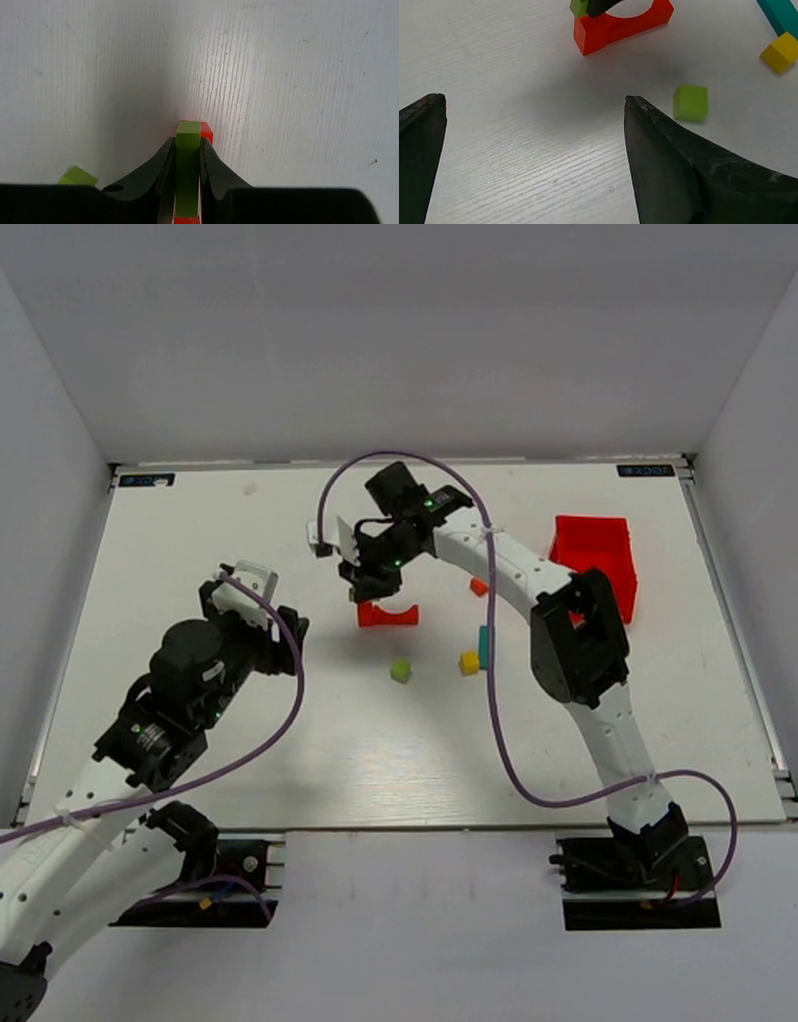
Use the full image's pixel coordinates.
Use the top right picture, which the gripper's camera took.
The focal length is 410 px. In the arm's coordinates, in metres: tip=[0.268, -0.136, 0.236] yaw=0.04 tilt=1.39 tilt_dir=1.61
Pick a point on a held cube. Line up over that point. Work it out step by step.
Held cube: pixel (579, 1)
Spot straight below the gripper: (540, 206)
Offset right in the image ≈ 0.032 m
Offset up in the image ≈ 0.145 m
Image right, in the arm's axes = (cos(yaw), sin(yaw)) = (cos(0.04), sin(0.04)) = (0.999, 0.040)
Image up, in the arm's axes = (-sin(yaw), cos(yaw)) = (-0.040, 0.999)
Move = offset right × image right + offset up × image up = 0.032 × (0.999, 0.040) + 0.145 × (-0.040, 0.999) = (0.026, 0.146) m
Goal = tip + move = (0.268, -0.136) + (0.026, 0.146) = (0.294, 0.010) m
Distance to move = √(0.026² + 0.146²) = 0.148 m
Already lined up (within 0.02 m)? 0.148 ≥ 0.02, so no
